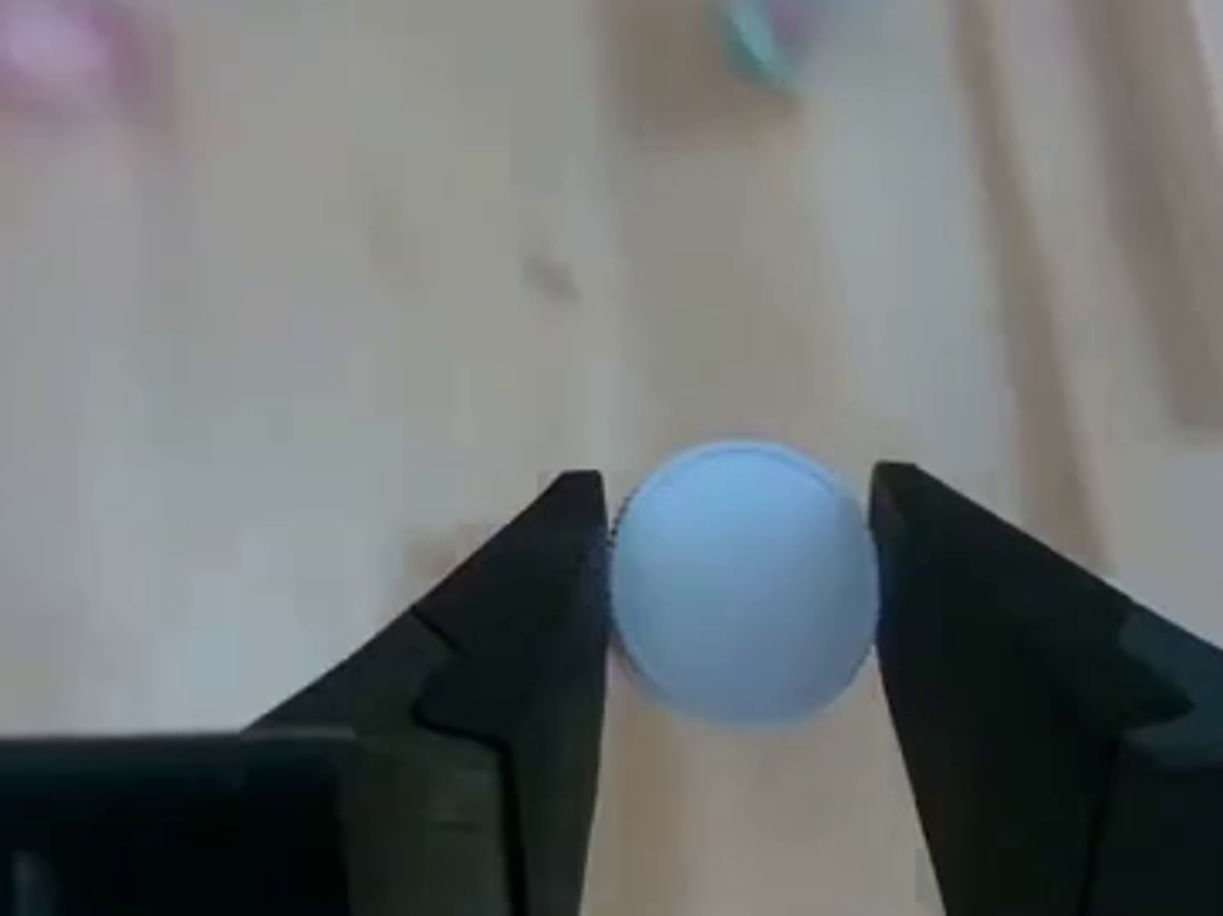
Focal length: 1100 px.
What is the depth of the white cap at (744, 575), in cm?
10.1
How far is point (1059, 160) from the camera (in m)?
0.230
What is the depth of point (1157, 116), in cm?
23.2
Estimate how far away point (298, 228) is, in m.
0.221
